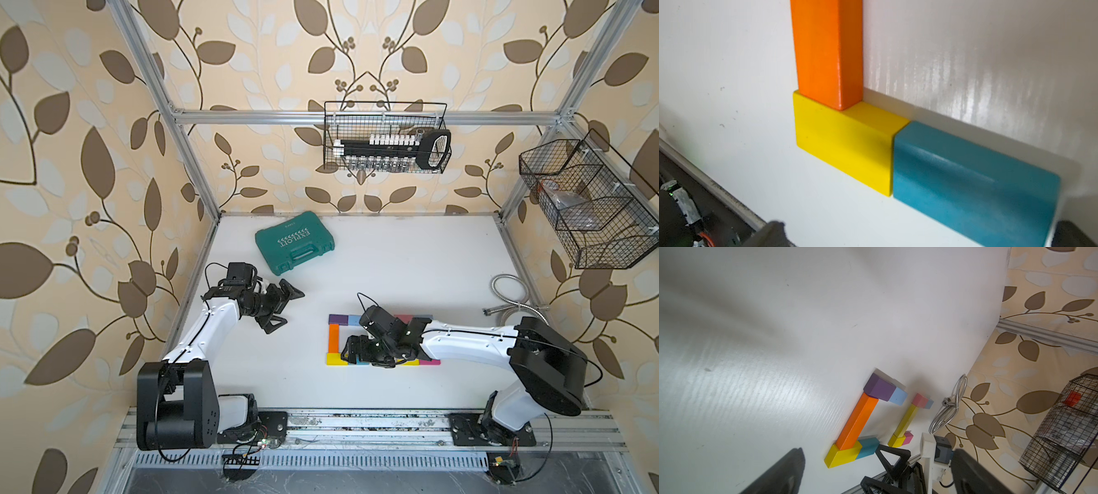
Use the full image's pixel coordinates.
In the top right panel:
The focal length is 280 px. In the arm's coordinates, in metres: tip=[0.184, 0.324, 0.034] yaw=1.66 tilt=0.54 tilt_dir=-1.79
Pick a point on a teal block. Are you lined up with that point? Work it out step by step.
Teal block: pixel (974, 195)
Going straight down, the gripper lands at: (937, 209)
Gap right in the picture ≈ 0.014 m
Gap up in the picture ≈ 0.011 m
Picture right, in the arm's axes = (cos(yaw), sin(yaw)) = (cos(1.66), sin(1.66)) = (-0.089, 0.996)
Picture up, in the arm's axes = (-sin(yaw), cos(yaw)) = (-0.996, -0.089)
Move = gap right × picture right + gap up × picture up = 0.014 × (-0.089, 0.996) + 0.011 × (-0.996, -0.089) = (-0.012, 0.013) m
Target = tip + move = (0.184, 0.324) + (-0.012, 0.013) = (0.172, 0.337) m
Distance to move = √((-0.012)² + 0.013²) = 0.018 m
Lined up (within 0.02 m)? 0.018 < 0.02, so yes
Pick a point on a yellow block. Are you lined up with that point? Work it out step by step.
Yellow block: pixel (844, 147)
Going straight down, the gripper lands at: (937, 209)
Gap right in the picture ≈ -0.046 m
Gap up in the picture ≈ 0.012 m
Picture right, in the arm's axes = (cos(yaw), sin(yaw)) = (cos(1.66), sin(1.66)) = (-0.089, 0.996)
Picture up, in the arm's axes = (-sin(yaw), cos(yaw)) = (-0.996, -0.089)
Move = gap right × picture right + gap up × picture up = -0.046 × (-0.089, 0.996) + 0.012 × (-0.996, -0.089) = (-0.008, -0.047) m
Target = tip + move = (0.184, 0.324) + (-0.008, -0.047) = (0.176, 0.277) m
Distance to move = √((-0.008)² + (-0.047)²) = 0.048 m
Lined up (within 0.02 m)? 0.048 ≥ 0.02, so no
